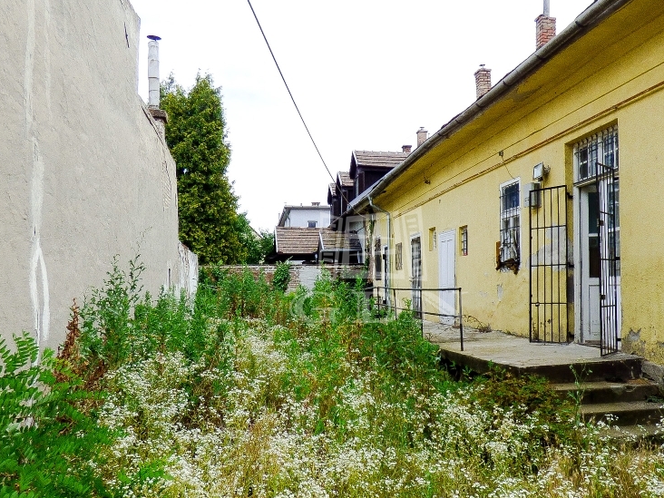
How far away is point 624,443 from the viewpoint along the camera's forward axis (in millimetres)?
4067

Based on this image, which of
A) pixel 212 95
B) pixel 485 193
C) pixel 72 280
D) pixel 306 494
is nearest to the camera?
pixel 306 494

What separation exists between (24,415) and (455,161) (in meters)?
9.34

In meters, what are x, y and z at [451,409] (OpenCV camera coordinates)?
(1.00, 1.34, 4.34)

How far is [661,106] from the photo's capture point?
17.1 ft

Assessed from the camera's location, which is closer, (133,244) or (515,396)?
(515,396)

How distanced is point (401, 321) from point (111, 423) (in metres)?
3.71

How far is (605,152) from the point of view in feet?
20.7

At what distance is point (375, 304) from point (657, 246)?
6102 mm

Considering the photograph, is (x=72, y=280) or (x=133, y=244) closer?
(x=72, y=280)

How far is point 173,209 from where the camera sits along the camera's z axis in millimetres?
11230

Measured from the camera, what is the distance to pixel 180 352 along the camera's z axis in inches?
216

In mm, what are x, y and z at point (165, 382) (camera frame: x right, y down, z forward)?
(-1461, 1189, 4836)

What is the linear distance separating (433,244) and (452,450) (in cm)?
852

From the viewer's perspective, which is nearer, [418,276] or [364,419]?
[364,419]

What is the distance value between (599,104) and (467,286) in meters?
4.51

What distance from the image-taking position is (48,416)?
247 cm

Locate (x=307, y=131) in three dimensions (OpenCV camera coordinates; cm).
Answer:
(-53, -278, 1298)

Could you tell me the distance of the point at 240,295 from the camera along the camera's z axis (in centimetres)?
1286

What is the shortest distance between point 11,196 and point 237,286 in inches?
379

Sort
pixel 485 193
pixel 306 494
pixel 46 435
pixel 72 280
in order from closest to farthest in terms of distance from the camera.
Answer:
1. pixel 46 435
2. pixel 306 494
3. pixel 72 280
4. pixel 485 193

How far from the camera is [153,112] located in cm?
979

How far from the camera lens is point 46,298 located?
14.0ft
